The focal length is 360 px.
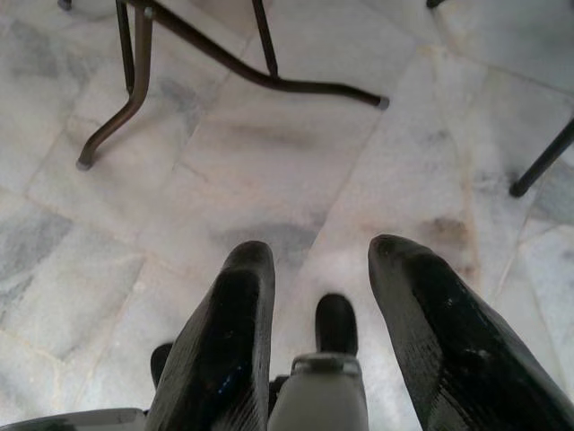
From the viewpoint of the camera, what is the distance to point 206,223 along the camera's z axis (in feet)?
2.291

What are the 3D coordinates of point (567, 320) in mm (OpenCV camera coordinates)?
(474, 180, 611)

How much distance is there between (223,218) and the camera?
2.285 feet

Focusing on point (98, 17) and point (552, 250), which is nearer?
point (552, 250)

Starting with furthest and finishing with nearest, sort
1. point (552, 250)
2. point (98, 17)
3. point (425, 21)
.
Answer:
point (98, 17) → point (425, 21) → point (552, 250)

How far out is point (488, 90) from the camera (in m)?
0.699

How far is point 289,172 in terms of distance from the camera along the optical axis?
2.295 feet

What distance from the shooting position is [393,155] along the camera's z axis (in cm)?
68.6

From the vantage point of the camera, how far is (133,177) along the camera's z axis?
0.737 meters

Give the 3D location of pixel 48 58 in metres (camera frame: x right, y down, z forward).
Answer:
(-0.563, -0.364, 0.849)

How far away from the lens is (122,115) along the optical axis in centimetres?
61.1

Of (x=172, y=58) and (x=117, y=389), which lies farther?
(x=172, y=58)

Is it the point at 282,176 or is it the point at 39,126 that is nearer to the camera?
the point at 282,176

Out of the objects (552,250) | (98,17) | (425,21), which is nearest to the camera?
(552,250)

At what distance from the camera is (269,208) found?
0.690 m

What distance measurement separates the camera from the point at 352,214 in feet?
2.206

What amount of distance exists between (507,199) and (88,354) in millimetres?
824

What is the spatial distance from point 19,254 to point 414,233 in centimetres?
78.4

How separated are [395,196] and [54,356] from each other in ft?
2.330

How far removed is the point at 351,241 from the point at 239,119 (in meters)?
0.330

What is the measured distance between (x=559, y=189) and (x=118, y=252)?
2.730 ft

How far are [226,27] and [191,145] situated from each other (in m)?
0.275

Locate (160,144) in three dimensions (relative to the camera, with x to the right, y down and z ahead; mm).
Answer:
(-262, -142, 744)
